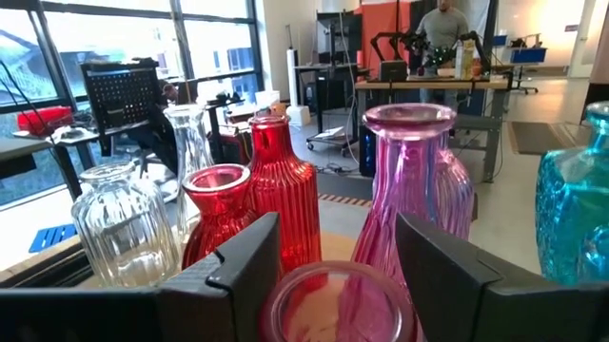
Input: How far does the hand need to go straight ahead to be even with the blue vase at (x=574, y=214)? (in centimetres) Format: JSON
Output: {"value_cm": 4.8}
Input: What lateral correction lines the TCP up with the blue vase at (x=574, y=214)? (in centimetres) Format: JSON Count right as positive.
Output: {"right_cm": 12.9}
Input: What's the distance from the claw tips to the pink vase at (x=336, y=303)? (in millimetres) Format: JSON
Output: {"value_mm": 30}
